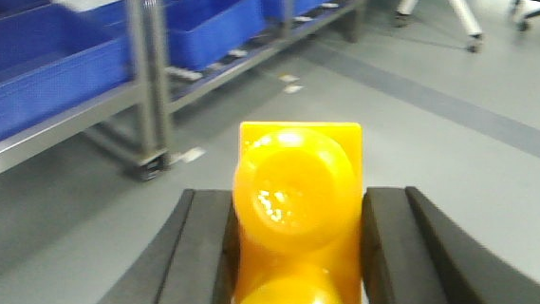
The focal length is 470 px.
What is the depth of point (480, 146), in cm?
184.9
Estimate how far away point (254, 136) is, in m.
0.105
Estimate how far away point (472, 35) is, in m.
2.493
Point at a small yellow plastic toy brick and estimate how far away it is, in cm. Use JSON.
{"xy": [296, 196], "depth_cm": 9.4}
